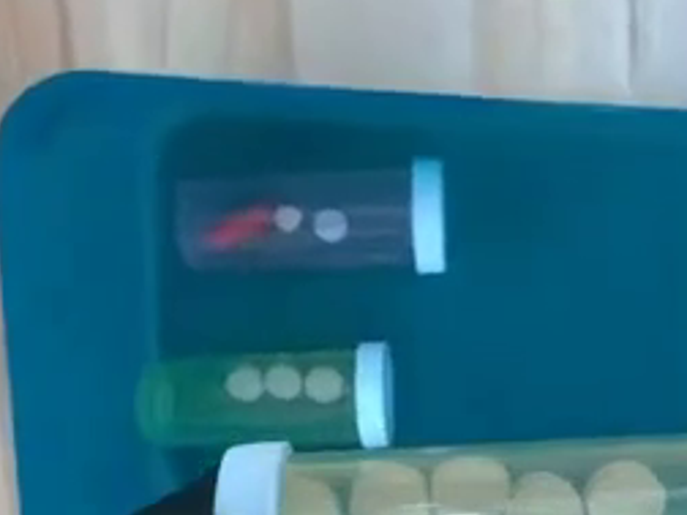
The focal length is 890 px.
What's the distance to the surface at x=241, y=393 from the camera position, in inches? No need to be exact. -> Around 9 inches.
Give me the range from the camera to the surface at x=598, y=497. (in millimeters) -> It's about 91 millimeters away.
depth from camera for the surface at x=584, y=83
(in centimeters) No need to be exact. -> About 22 centimeters.
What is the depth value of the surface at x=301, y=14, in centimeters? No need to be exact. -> Around 22 centimeters.
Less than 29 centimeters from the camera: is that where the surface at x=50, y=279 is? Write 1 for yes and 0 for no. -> 1
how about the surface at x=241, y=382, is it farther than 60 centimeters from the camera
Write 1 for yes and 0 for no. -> 0
